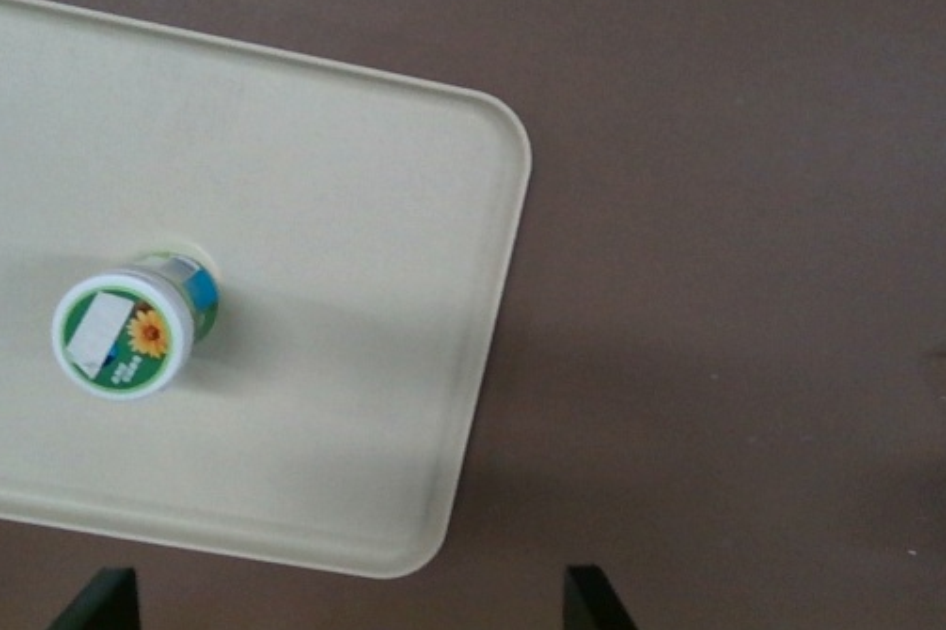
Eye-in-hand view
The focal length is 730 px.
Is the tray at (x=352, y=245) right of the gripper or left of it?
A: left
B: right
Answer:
A: left
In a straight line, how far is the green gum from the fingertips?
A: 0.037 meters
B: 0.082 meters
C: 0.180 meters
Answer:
C: 0.180 meters
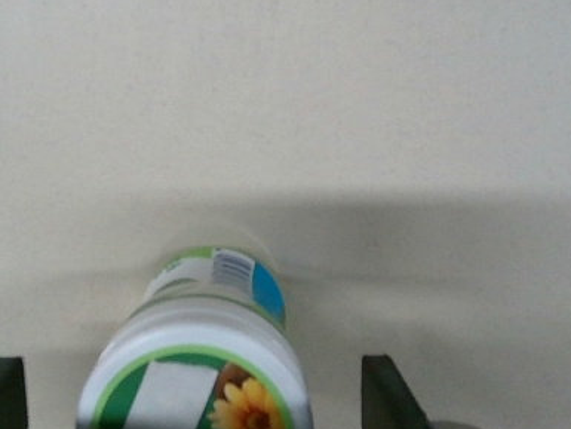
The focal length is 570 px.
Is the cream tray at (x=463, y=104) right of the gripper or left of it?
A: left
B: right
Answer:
B: right
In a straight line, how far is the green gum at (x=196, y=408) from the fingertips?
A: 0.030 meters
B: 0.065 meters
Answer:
A: 0.030 meters
